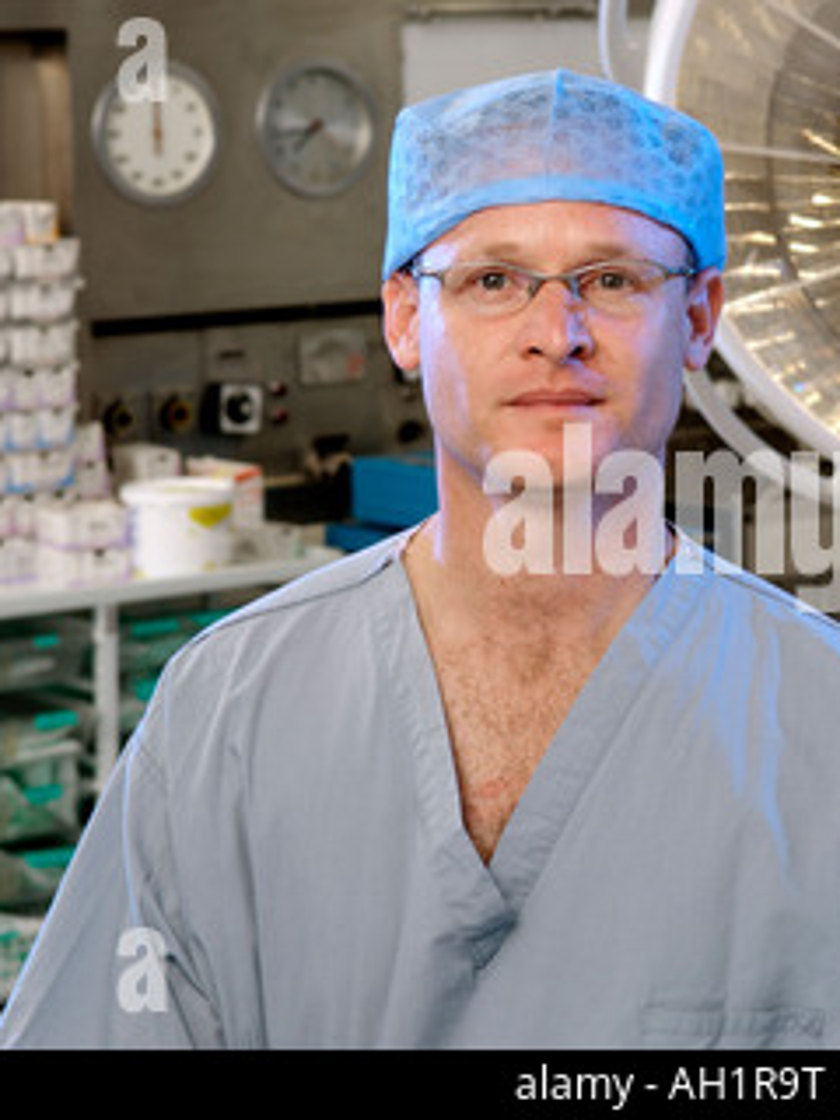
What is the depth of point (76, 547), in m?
3.969
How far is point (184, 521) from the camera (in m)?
4.016
